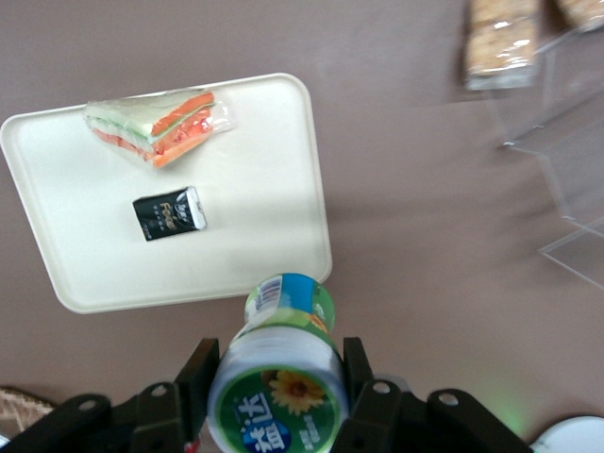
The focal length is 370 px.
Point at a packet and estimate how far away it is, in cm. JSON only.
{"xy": [170, 213], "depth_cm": 43.8}
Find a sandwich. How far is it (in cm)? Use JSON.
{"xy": [160, 123], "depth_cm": 35.0}
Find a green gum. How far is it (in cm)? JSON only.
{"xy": [281, 374], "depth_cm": 12.8}
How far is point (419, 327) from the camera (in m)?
0.508
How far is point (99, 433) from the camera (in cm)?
9.5
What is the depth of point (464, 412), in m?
0.092
